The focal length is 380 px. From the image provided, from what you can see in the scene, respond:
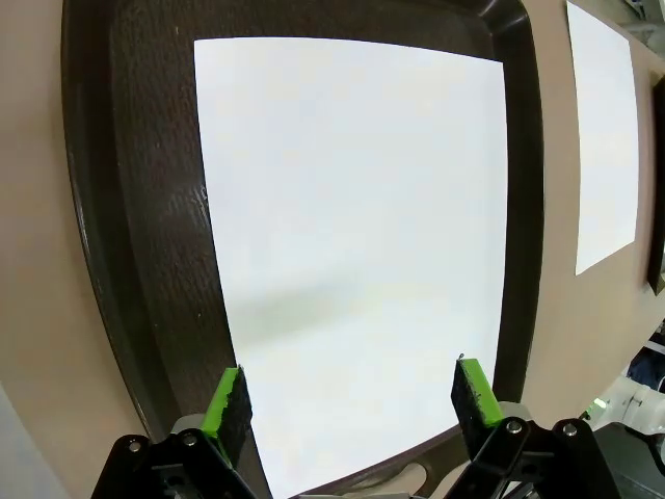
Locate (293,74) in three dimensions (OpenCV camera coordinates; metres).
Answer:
(-0.020, -0.093, 0.179)

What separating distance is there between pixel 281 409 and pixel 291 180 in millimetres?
137

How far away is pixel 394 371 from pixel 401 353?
0.014 metres

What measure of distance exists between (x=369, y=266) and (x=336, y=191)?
5.0cm

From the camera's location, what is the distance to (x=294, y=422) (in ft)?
0.737

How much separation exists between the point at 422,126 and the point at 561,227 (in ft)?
0.673

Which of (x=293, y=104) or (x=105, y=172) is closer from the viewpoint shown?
(x=105, y=172)

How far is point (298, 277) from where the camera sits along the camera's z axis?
0.205m

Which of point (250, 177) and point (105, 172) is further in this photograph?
point (250, 177)

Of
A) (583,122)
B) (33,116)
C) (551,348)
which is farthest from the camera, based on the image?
(551,348)

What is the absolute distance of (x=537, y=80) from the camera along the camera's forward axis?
227 millimetres

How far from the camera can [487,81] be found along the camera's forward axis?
0.237m

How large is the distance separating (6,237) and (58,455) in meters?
0.134

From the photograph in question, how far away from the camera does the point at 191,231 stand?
175mm

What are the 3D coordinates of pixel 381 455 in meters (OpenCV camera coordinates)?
(0.040, 0.161, 0.270)

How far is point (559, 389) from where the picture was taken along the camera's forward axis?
1.335ft

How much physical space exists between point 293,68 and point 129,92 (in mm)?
84

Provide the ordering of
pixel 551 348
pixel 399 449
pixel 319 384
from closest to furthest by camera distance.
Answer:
pixel 319 384 → pixel 399 449 → pixel 551 348

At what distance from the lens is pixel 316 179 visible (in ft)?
0.648

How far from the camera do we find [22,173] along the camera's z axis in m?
0.134

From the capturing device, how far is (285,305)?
205 millimetres

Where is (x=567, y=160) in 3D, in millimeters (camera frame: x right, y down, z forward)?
(230, -92, 309)

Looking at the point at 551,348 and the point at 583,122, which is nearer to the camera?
the point at 583,122
